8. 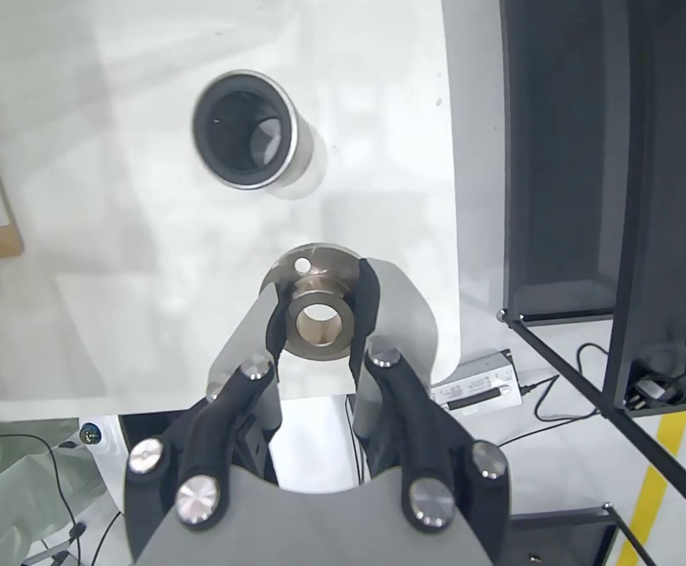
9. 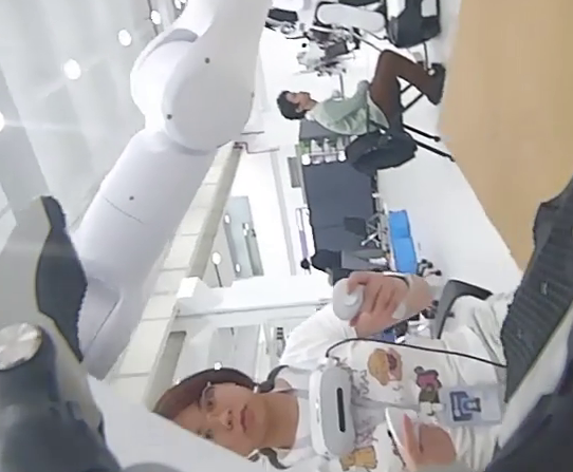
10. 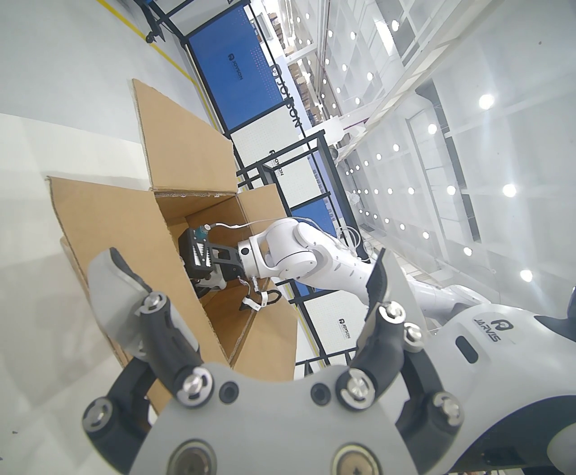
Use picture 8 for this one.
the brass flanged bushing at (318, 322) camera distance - 13.3cm
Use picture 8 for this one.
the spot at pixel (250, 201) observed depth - 21.7cm
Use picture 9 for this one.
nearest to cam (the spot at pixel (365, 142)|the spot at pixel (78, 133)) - the spot at pixel (365, 142)
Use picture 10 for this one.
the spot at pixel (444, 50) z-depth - 343.1cm
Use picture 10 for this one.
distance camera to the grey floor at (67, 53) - 108.5cm
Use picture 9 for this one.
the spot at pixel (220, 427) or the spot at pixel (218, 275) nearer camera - the spot at pixel (220, 427)
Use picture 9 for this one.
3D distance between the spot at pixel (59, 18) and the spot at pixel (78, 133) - 124.4cm
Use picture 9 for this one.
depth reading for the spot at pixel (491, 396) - 99.5cm
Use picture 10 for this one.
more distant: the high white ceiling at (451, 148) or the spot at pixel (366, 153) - the spot at pixel (366, 153)
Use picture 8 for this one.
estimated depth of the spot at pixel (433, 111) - 19.7cm
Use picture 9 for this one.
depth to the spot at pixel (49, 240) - 10.3cm
